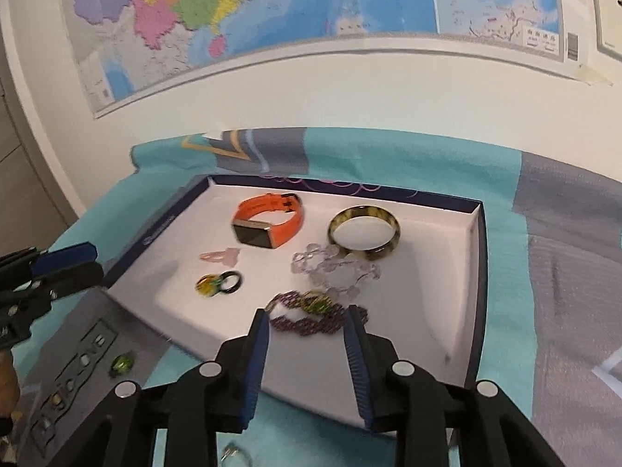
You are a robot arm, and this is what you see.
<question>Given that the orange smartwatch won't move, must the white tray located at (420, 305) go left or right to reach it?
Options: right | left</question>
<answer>left</answer>
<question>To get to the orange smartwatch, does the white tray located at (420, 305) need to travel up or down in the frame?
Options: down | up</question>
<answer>up</answer>
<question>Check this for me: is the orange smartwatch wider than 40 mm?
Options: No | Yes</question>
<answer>Yes</answer>
